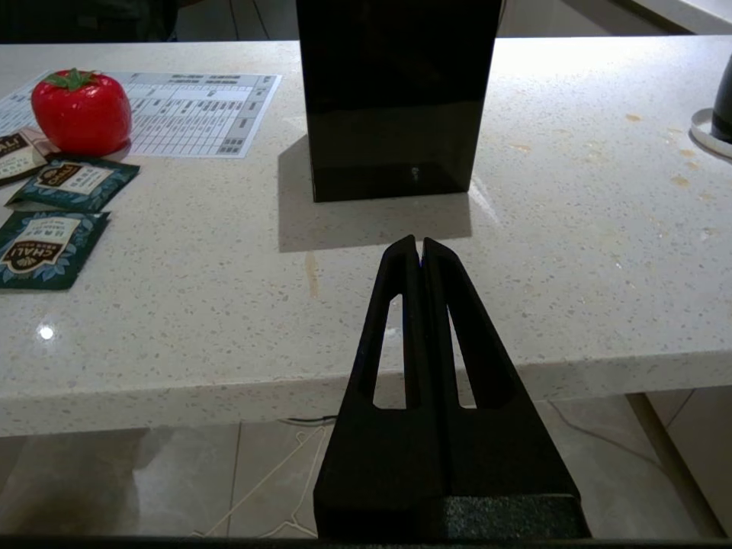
Is the point at <183, 138> set back farther from the camera than the point at <603, 467>?
nope
Quick one: depth of the point at <639, 448>?
44.5 in
Estimate the extra distance from the camera to the point at <626, 399> compared with the point at <672, 245>.
33.4 in
Between the point at <183, 138> and the point at <639, 448>, what's the distance?
45.9 in
From this vantage point, how far off is the point at <110, 88>?
17.7 in
Say how far the point at <110, 88> is from the point at <118, 396>.
12.0 in
